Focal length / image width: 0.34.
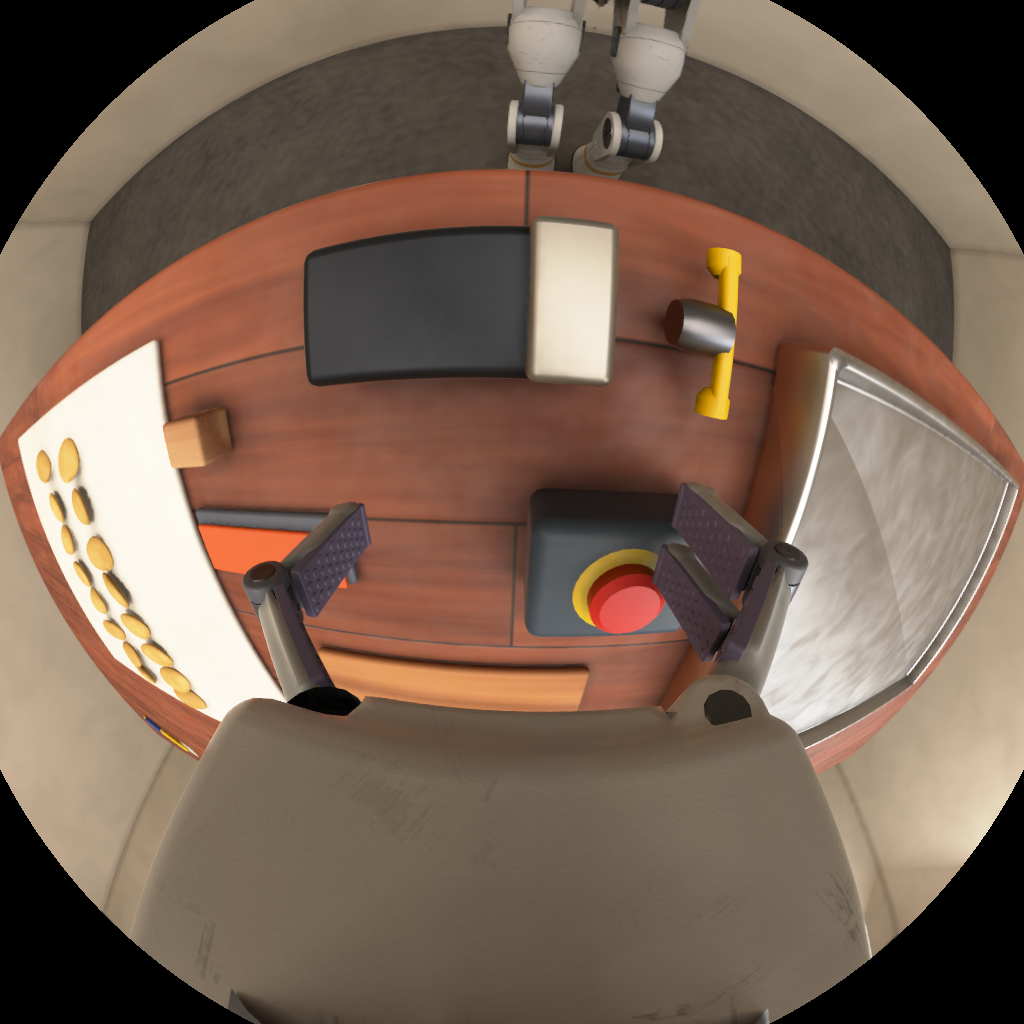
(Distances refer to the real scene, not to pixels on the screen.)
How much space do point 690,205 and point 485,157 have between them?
3.179 feet

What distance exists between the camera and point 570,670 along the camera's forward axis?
0.24m

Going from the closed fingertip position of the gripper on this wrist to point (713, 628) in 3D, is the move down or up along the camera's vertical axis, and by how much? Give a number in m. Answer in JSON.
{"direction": "down", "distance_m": 0.030}

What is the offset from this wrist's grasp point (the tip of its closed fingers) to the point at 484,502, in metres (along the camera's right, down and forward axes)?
(-0.017, -0.011, 0.052)

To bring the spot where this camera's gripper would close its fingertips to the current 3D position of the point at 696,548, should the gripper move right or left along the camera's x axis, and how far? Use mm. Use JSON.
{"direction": "right", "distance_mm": 61}

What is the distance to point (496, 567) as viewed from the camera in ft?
0.66

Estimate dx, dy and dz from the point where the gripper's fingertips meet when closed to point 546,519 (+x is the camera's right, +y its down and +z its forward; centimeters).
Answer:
(1.2, -0.3, 1.3)

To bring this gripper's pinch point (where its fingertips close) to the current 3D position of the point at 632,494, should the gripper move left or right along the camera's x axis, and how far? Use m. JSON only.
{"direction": "right", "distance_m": 0.058}

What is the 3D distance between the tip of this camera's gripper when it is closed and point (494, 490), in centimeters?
5.3

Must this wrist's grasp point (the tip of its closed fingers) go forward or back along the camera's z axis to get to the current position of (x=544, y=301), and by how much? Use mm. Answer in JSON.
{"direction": "back", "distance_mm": 35}

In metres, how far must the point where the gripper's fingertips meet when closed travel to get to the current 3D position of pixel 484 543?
0.07

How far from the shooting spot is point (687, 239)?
0.12m

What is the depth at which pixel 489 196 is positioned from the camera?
0.367ft

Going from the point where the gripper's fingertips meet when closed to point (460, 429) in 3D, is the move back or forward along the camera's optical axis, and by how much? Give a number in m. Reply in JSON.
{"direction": "forward", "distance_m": 0.035}

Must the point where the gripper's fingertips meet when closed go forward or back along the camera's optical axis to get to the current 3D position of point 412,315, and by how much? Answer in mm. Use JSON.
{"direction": "back", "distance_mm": 25}

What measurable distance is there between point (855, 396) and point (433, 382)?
25.6 cm

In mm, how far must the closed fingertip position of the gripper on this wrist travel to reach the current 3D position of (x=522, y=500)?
53

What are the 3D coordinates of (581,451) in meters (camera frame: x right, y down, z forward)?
(0.035, -0.030, 0.169)

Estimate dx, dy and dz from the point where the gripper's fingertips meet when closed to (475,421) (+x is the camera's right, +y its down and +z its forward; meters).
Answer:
(-0.020, -0.050, 0.033)

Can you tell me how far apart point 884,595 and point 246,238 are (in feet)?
2.04
